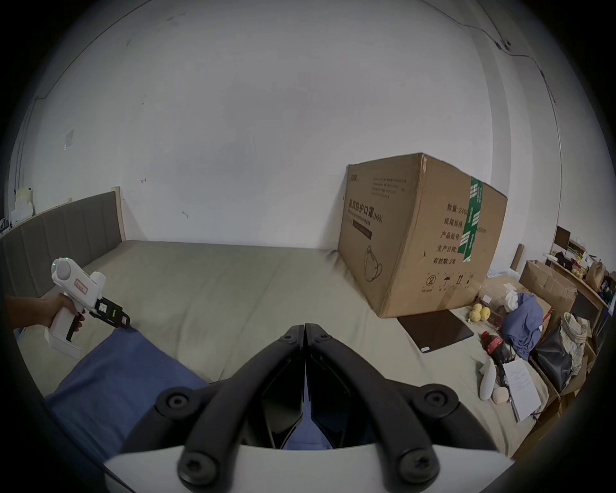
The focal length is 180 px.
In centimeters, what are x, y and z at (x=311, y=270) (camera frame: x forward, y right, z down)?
(78.6, 1.4, 10.3)

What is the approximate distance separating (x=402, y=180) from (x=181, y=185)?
107.2cm

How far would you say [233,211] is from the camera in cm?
93.7

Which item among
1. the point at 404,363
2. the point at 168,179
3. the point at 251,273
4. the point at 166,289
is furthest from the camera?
the point at 168,179

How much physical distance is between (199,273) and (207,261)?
0.11 metres

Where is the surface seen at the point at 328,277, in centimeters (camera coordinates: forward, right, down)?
(74.5, 8.3, 12.6)

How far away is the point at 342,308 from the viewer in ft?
1.83

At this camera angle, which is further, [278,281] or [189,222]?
[189,222]

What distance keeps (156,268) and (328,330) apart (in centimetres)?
75.2

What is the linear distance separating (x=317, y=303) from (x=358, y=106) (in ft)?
3.36

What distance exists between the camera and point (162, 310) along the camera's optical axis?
41.1 cm

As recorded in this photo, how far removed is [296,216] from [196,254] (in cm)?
56.4

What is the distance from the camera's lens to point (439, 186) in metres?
0.38

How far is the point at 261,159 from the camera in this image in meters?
0.86

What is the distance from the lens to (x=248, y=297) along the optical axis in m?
0.56

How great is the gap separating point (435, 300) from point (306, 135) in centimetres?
95.3

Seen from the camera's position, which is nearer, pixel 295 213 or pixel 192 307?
pixel 192 307

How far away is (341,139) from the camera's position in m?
0.87

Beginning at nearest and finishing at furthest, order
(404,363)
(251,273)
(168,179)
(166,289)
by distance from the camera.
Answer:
(404,363)
(166,289)
(251,273)
(168,179)

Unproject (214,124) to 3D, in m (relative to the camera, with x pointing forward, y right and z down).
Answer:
(0.751, -0.501, -0.658)

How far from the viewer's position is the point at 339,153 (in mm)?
893

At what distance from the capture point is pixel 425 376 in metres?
0.30

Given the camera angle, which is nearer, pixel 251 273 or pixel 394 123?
pixel 251 273
